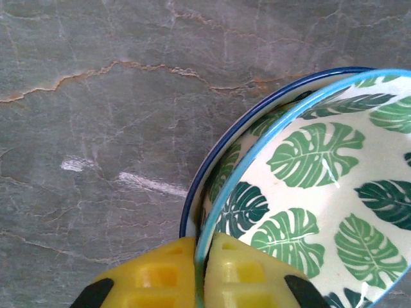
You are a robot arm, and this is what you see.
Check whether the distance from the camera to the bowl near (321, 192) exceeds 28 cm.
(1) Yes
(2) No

2

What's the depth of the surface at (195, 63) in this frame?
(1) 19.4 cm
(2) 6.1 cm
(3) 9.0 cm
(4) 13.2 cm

4

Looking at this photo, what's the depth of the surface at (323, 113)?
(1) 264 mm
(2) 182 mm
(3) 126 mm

3

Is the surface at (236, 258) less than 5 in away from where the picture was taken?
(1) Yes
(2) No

1

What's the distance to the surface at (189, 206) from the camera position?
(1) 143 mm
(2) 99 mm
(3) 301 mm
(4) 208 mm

2

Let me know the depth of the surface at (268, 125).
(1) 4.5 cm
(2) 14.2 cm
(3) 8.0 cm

3

